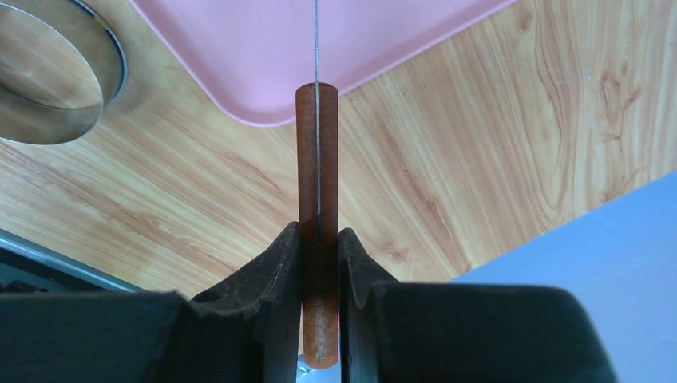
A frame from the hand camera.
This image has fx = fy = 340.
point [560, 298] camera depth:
3.4 centimetres.
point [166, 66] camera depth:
19.0 centimetres.
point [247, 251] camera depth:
30.7 centimetres.
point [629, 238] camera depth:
39.2 centimetres.
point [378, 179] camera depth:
28.0 centimetres.
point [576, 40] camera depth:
23.2 centimetres.
